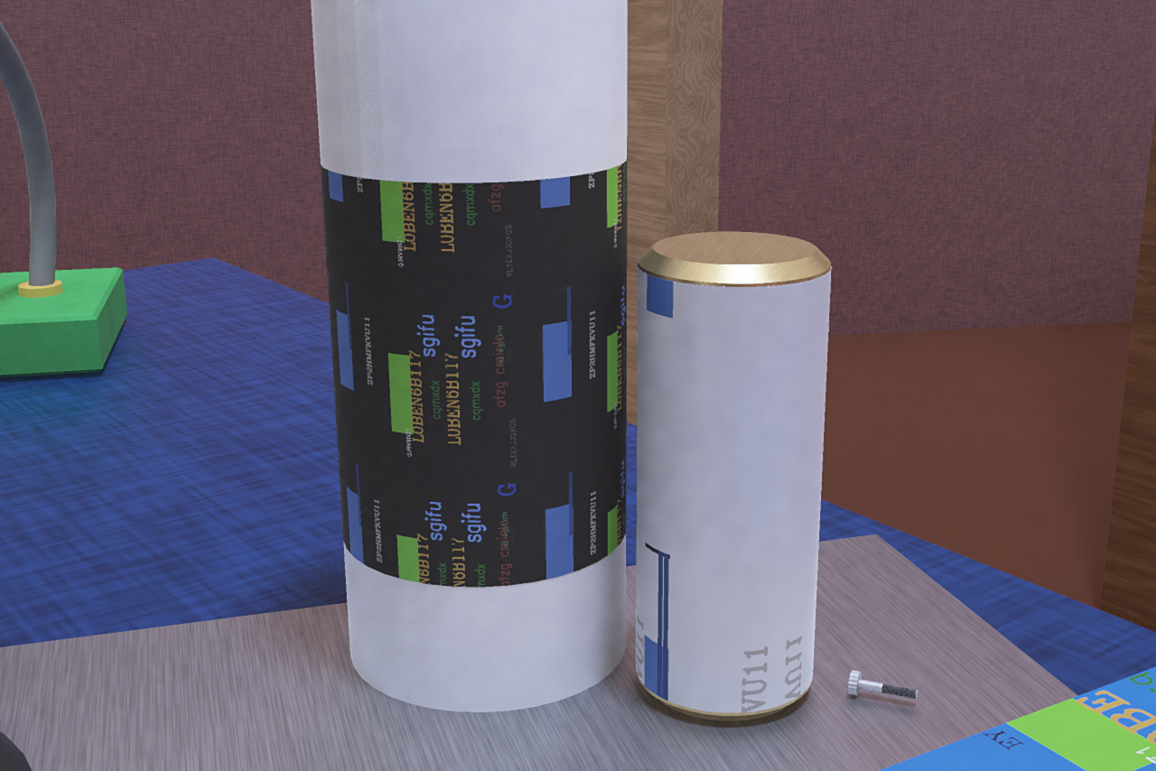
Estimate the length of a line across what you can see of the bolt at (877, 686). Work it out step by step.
Physical size ≈ 2.0 cm
Edges: (849, 682), (917, 693)
Size in the image = √((917 - 849)² + (693 - 682)²) = 69 px
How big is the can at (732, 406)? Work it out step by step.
Physical size ≈ 13.9 cm
Edges: (731, 720), (734, 232)
Size in the image = √((734 - 731)² + (720 - 232)²) = 488 px
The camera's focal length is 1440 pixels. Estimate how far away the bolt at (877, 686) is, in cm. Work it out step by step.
Distance from the camera = focal length · physical size / size in the image = 1440 · 2.0 / 69 = 41.7 cm
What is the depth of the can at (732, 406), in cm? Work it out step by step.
Distance from the camera = focal length · physical size / size in the image = 1440 · 13.9 / 488 = 41.0 cm
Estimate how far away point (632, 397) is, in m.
1.945
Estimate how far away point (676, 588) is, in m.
0.402
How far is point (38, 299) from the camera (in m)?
0.782
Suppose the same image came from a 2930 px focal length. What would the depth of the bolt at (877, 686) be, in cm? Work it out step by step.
Distance from the camera = focal length · physical size / size in the image = 2930 · 2.0 / 69 = 84.9 cm
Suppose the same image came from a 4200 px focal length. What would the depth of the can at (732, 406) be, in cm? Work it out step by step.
Distance from the camera = focal length · physical size / size in the image = 4200 · 13.9 / 488 = 119.6 cm
